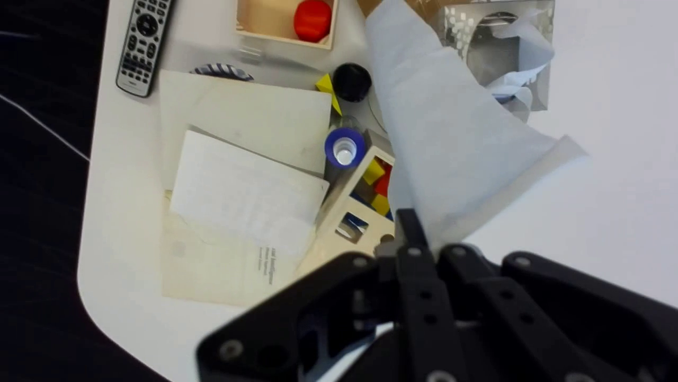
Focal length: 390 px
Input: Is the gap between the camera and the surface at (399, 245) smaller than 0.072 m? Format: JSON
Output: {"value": false}
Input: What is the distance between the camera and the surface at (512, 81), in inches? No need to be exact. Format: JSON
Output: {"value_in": 15}
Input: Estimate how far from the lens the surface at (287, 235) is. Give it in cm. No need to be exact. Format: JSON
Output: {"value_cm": 61}
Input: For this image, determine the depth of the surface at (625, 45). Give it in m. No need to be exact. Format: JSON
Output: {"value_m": 0.57}
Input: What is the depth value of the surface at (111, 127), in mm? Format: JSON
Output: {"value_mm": 614}
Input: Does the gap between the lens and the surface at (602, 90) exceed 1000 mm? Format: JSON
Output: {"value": false}
